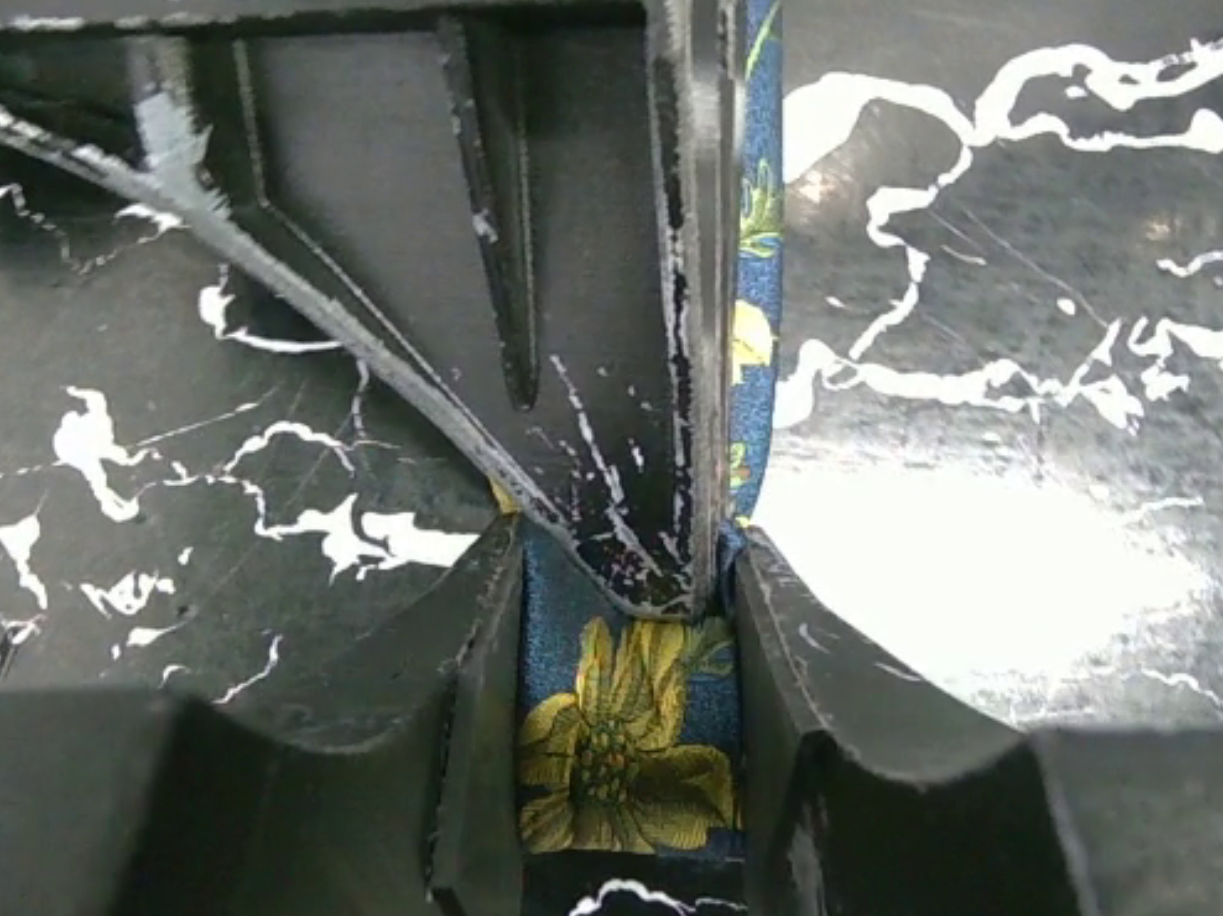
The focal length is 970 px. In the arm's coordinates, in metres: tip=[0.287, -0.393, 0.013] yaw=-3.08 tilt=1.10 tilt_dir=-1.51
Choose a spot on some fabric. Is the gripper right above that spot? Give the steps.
Fabric: at (627, 701)
Spot straight below the gripper: (642, 550)
Error right in the picture ≈ -0.001 m
Error up in the picture ≈ -0.022 m
Picture right, in the arm's axes = (cos(yaw), sin(yaw)) = (cos(-3.08), sin(-3.08)) = (-0.998, -0.062)
Picture up, in the arm's axes = (-sin(yaw), cos(yaw)) = (0.062, -0.998)
Move = error right × picture right + error up × picture up = -0.001 × (-0.998, -0.062) + (-0.022) × (0.062, -0.998) = (0.000, 0.022) m
New position = tip + move = (0.287, -0.393) + (0.000, 0.022) = (0.287, -0.371) m
Distance to move = √(0.000² + 0.022²) = 0.022 m
Lined up (within 0.02 m)? 0.022 ≥ 0.02, so no
